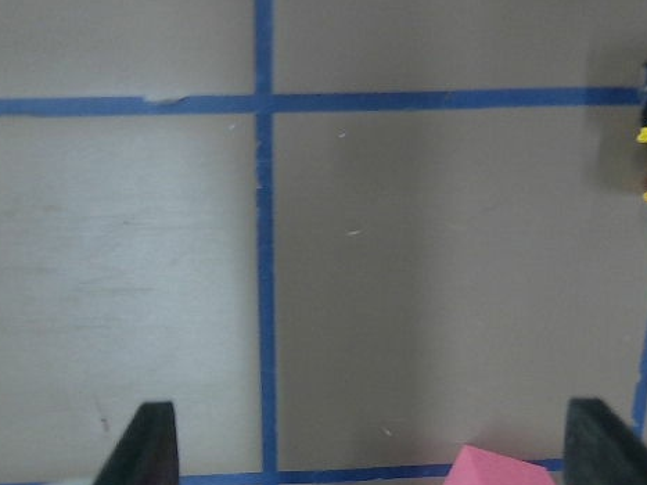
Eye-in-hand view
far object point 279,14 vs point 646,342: Point 646,342.
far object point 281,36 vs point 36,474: Point 36,474.
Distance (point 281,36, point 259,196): 0.088 m.
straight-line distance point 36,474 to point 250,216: 0.223 m.
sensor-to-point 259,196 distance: 0.373 m.
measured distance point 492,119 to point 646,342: 0.177 m.
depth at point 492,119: 0.366 m.
